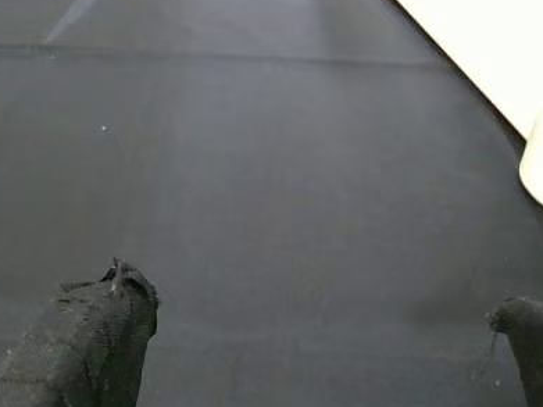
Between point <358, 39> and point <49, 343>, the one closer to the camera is point <49, 343>.
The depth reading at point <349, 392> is 18.8 cm.
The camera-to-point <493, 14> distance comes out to 31.4 cm.
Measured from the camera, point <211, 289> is 22.4 cm away.
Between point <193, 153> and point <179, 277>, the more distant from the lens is point <193, 153>.
